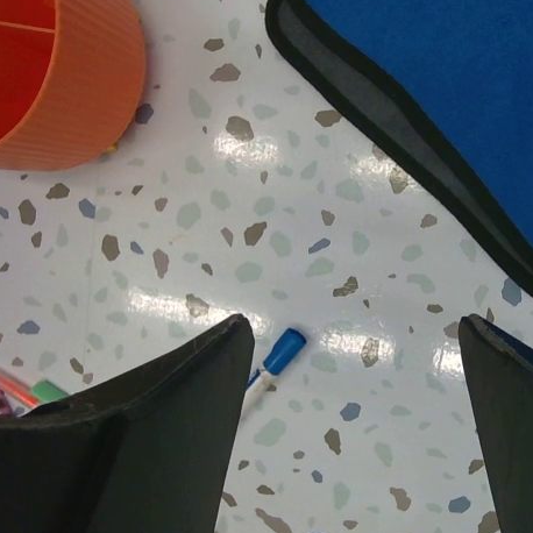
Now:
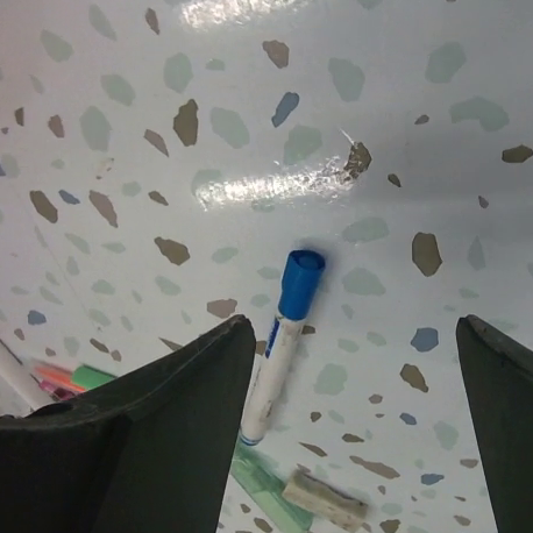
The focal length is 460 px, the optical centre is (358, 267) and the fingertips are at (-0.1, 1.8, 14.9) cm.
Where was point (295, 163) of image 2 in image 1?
[311, 276]
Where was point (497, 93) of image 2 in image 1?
[432, 275]
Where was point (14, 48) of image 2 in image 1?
[163, 155]
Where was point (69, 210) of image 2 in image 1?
[130, 256]
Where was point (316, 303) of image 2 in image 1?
[287, 368]
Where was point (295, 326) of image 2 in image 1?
[269, 379]
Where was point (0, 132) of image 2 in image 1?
[113, 192]
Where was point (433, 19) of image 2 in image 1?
[411, 232]
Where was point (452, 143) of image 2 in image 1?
[403, 293]
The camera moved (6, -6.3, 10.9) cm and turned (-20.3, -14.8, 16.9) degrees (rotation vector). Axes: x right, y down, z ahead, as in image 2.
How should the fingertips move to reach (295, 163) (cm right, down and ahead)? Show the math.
Match in image 1: (311, 276)
Lens distortion: small
With the camera's turn undone = (311, 276) rotated by (20.3, 14.8, -16.9) degrees = (410, 104)
Disparity in x = 410 - 295 = 115 px
Pixels from centre = 410 - 358 = 52 px
Depth = (focal length · move right - pixels from centre · move ahead) / disparity = (460 · 6 - 52 · 10.9) / 115 = (2760 - 566.8) / 115 = 2193.2 / 115 = 19.1 cm
Right of the camera = (x - centre x) · depth / focal length = (295 - 358) · 19.1 / 460 = -2.6 cm
Down from the camera = (y - centre y) · depth / focal length = (163 - 267) · 19.1 / 460 = -4.3 cm
From the fingertips = (right, down, depth) - fingertips = (-2.6, -4.3, 19.1) - (-0.1, 1.8, 14.9) = (-2.5, -6.1, 4.2) cm
Between the fingers? no
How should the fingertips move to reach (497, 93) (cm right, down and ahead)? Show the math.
Match in image 1: (432, 275)
Lens distortion: small
With the camera's turn undone = (432, 275) rotated by (20.3, 14.8, -16.9) degrees = (544, 55)
Disparity in x = 544 - 497 = 47 px
Pixels from centre = 544 - 358 = 186 px
Depth = (focal length · move right - pixels from centre · move ahead) / disparity = (460 · 6 - 186 · 10.9) / 47 = (2760 - 2027.4) / 47 = 732.6 / 47 = 15.6 cm
Right of the camera = (x - centre x) · depth / focal length = (497 - 358) · 15.6 / 460 = 4.7 cm
Down from the camera = (y - centre y) · depth / focal length = (93 - 267) · 15.6 / 460 = -5.9 cm
From the fingertips = (right, down, depth) - fingertips = (4.7, -5.9, 15.6) - (-0.1, 1.8, 14.9) = (4.8, -7.7, 0.7) cm
Between the fingers? no
